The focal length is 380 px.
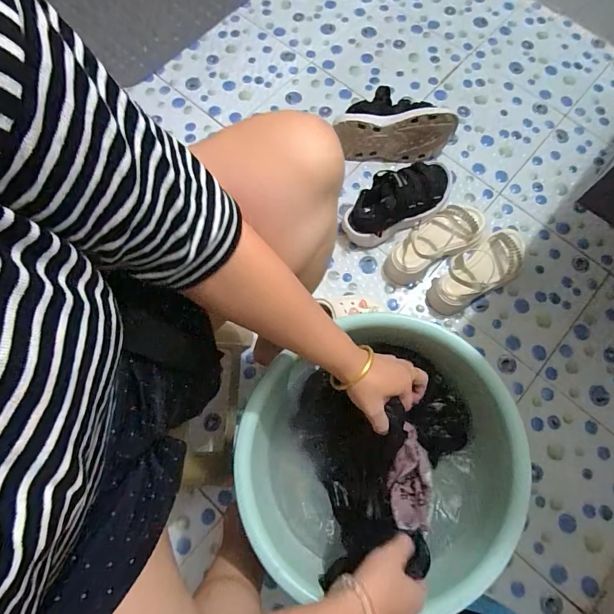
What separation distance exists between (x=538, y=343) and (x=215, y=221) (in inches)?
29.00

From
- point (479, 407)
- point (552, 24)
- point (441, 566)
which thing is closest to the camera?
point (441, 566)

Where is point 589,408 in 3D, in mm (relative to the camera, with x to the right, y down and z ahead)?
(571, 203, 704)

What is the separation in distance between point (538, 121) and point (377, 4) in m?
0.572

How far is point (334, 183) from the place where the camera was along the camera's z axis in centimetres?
34.8

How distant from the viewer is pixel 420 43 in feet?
3.326

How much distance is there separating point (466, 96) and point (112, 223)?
1033 millimetres

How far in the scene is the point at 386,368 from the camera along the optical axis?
415mm

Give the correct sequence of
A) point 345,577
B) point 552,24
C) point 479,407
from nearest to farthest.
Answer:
point 345,577 → point 479,407 → point 552,24

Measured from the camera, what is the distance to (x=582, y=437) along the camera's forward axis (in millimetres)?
694

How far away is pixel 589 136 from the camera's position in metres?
0.891

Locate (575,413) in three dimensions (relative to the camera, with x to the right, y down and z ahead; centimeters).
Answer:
(54.1, 21.3, 70.5)

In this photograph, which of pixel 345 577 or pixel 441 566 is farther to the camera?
pixel 441 566

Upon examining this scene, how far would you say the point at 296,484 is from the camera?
49.2cm

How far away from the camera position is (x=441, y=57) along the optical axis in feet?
3.242

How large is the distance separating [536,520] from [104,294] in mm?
798

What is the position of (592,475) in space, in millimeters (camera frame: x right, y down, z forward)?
(553, 325, 675)

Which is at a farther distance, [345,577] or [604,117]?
[604,117]

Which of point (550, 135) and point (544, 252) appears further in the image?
point (550, 135)

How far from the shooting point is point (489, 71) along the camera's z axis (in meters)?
0.966

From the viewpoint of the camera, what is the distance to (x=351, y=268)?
0.833 m

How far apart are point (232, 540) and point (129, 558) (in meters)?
0.222

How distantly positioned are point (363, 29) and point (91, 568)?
1.256 meters
